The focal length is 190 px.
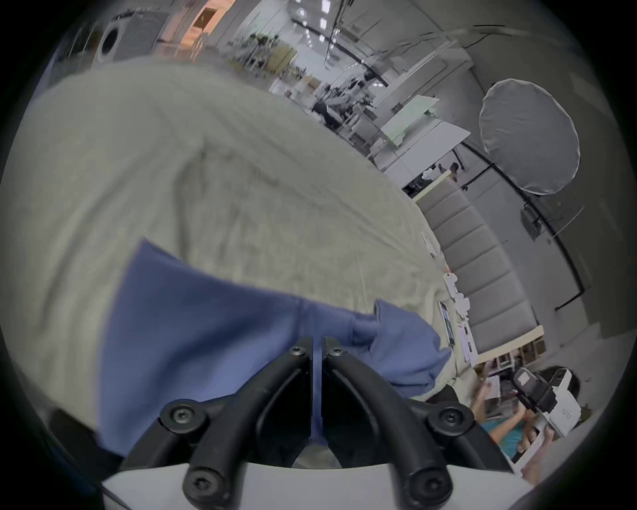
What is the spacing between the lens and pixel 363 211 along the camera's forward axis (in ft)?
1.501

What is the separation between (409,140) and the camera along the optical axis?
9.977 feet

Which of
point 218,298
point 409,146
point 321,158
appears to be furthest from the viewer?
point 409,146

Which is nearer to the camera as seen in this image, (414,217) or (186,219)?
(186,219)

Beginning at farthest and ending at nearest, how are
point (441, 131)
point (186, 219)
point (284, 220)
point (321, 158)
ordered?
point (441, 131) → point (321, 158) → point (284, 220) → point (186, 219)

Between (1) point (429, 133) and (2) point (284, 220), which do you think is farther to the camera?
(1) point (429, 133)

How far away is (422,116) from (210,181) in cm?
473.0

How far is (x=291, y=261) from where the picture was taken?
0.220 m

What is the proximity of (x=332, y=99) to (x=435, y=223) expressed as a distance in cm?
344.4

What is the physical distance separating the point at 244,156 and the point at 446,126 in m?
3.683

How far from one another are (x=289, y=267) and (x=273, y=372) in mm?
147

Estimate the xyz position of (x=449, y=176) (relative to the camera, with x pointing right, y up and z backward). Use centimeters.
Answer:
(92.1, 55.7, -105.2)

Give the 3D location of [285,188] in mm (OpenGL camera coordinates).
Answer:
(-55, 110, -292)

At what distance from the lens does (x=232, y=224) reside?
191mm

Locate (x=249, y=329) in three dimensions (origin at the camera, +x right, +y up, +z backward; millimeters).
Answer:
(-55, -59, -138)

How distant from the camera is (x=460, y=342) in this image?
1.688ft

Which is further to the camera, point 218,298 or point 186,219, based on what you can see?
point 186,219

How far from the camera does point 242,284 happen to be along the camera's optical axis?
0.163 metres

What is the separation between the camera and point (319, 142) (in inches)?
22.49

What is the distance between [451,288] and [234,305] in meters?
0.872

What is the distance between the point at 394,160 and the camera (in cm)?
320.7

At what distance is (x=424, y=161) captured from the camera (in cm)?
245.1

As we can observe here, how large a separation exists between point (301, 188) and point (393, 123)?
4.467 m
